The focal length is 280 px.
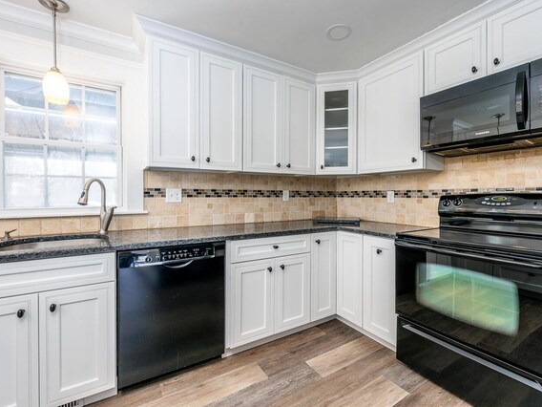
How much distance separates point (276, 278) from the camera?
217 cm

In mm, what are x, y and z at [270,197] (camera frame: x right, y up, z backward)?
(1, 64, -2829)

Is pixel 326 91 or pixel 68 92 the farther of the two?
pixel 326 91

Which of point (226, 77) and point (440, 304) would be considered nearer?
point (440, 304)

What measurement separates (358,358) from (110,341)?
5.30 ft

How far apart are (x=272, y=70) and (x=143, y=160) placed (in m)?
1.33

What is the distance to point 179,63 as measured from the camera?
6.80 feet

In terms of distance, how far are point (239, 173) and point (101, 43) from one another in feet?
4.64

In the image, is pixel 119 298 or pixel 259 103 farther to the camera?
pixel 259 103

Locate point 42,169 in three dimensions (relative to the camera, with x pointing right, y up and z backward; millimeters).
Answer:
(-1603, 239, -2025)

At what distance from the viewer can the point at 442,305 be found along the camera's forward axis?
1596mm

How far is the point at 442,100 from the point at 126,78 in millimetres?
2362

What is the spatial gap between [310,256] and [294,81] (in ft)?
5.25

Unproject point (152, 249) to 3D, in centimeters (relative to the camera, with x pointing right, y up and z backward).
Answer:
(-70, -27, -168)

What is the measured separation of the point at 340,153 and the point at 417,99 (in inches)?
31.5

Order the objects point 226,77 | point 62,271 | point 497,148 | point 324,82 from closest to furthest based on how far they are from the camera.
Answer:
1. point 62,271
2. point 497,148
3. point 226,77
4. point 324,82

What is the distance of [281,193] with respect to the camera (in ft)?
9.50

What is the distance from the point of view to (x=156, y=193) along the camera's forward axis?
231cm

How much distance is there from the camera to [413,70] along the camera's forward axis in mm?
2118

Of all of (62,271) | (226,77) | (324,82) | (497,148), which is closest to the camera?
(62,271)

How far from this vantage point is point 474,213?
1.87 metres

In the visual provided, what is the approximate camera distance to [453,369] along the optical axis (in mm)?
1536

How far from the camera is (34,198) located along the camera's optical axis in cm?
200
